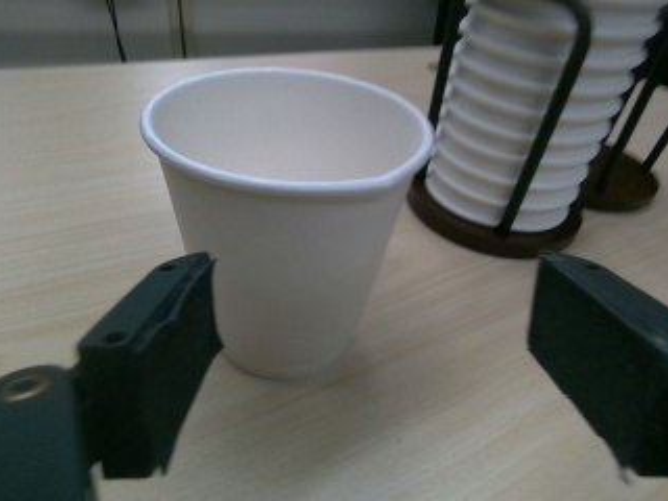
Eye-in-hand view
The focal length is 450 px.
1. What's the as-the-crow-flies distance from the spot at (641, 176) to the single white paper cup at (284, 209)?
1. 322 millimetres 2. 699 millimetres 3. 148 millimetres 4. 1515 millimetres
1.
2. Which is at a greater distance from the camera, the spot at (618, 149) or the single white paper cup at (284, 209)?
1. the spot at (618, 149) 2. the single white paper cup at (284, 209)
1.
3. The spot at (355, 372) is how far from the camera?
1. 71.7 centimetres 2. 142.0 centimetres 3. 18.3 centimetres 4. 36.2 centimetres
3.
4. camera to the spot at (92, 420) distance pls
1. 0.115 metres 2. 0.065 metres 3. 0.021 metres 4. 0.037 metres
2.
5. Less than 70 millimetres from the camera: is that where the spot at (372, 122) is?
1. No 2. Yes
1.
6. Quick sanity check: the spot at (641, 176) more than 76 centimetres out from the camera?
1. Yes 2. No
2.
